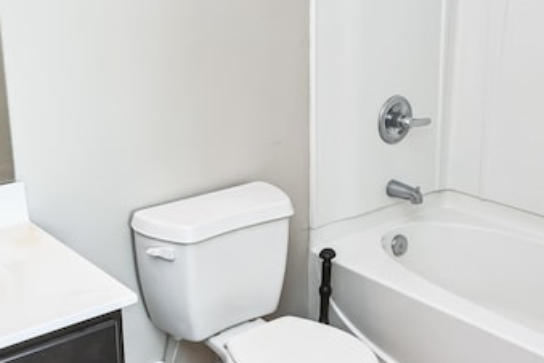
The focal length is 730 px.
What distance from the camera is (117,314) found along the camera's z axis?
1.45 metres

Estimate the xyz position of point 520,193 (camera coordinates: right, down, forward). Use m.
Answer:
(0.90, 0.04, 2.66)

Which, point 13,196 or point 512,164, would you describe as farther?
point 512,164

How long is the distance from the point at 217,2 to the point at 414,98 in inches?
36.8

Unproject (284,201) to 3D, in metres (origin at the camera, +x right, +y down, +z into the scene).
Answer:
(0.04, 0.06, 2.18)

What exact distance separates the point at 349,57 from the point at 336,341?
972 mm

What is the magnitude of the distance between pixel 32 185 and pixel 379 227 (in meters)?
1.33

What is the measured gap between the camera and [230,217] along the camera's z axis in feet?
6.73

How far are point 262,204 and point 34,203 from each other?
0.64 meters

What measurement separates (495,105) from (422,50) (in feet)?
1.07

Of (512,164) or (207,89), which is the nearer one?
(207,89)

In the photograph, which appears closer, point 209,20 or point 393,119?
point 209,20

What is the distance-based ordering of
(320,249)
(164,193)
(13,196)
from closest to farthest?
(13,196), (164,193), (320,249)

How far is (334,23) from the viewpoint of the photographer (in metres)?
2.39

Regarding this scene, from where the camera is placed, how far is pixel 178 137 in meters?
2.12

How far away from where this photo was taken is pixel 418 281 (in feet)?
7.61

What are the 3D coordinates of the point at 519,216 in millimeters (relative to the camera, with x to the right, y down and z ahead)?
(901, 125, 2699)

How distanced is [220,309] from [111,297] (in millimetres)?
727

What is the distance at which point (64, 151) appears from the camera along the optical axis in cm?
189

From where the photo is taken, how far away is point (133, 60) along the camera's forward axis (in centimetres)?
196

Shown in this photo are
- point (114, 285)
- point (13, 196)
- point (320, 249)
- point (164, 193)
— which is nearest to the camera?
point (114, 285)

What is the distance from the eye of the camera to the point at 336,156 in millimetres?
2533

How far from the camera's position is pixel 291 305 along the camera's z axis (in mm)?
2575
